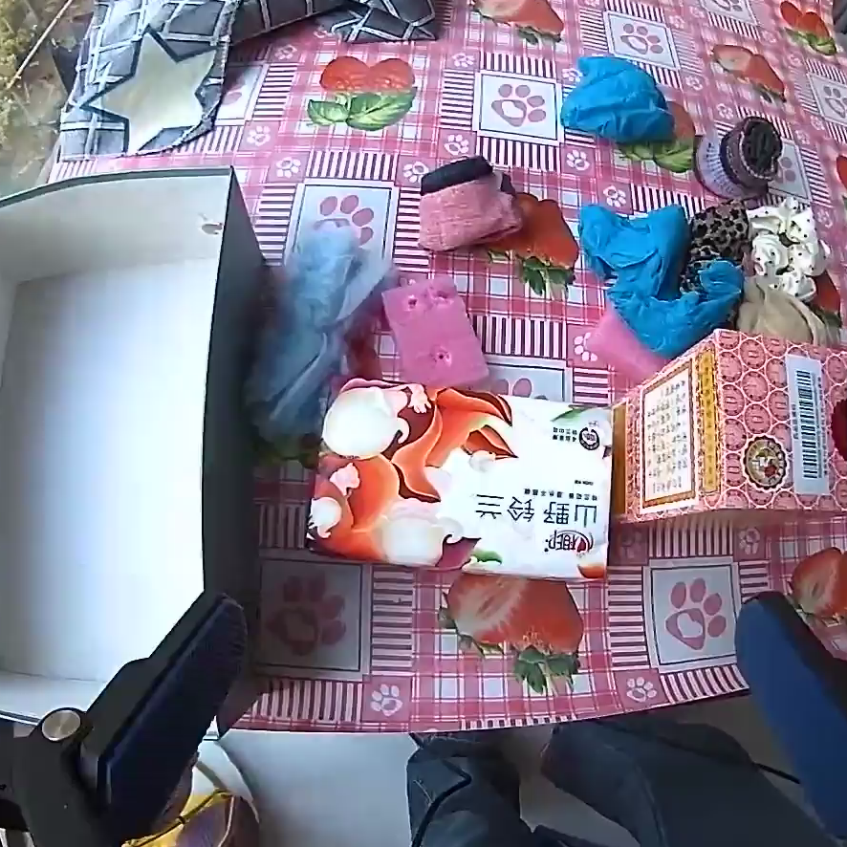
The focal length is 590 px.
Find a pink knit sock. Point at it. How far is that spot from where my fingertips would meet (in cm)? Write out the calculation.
Where the fingertips would meet: pixel (488, 584), depth ≈ 13.1 cm
Pink knit sock: pixel (458, 216), depth ≈ 34.9 cm
Ahead = object depth - fingertip depth = 34.9 - 13.1 = 21.8 cm
Right of the fingertips ≈ -1.9 cm
Down from the fingertips ≈ -16.9 cm
Distance = √(ahead² + right² + down²) = √(21.8² + (-1.9)² + (-16.9)²) = 27.6 cm
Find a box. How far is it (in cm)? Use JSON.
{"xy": [745, 419], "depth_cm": 22.6}
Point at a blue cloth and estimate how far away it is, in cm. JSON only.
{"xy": [618, 103], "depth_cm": 37.3}
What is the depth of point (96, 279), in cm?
33.1
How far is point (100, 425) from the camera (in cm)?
31.5
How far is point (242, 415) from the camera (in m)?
0.295
